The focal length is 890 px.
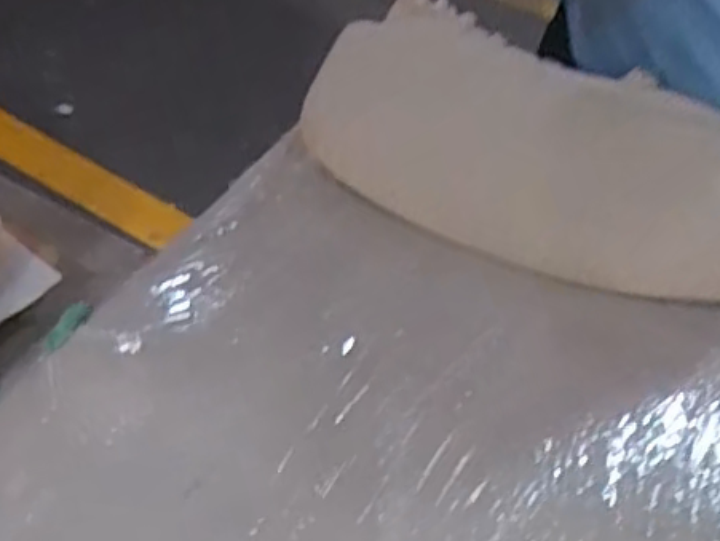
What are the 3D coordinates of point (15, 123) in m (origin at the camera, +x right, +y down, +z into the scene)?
(-0.800, -0.340, 2.051)

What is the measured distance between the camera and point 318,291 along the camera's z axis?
0.731 m

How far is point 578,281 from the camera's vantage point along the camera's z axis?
749 mm

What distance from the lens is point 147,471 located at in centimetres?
60.2

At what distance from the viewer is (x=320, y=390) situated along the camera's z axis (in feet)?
2.177

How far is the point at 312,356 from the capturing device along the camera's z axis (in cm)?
68.8

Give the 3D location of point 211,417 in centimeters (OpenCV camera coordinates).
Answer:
(-10.7, 10.6, 63.7)

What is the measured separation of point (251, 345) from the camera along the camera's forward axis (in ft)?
2.254

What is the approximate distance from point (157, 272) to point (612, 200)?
386 millimetres

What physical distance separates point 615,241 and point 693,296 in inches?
3.17

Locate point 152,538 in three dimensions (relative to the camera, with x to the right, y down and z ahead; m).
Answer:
(-0.134, 0.174, 0.566)

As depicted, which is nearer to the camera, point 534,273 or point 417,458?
point 417,458

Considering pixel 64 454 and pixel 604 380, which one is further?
pixel 604 380

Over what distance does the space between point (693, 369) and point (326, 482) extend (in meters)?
0.317

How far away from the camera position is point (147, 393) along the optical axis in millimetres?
656

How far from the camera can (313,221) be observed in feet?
2.549

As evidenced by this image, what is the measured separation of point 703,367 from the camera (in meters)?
0.724

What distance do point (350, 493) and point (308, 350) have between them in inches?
4.95

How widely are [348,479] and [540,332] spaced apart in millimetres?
207

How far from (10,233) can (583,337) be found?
1136mm
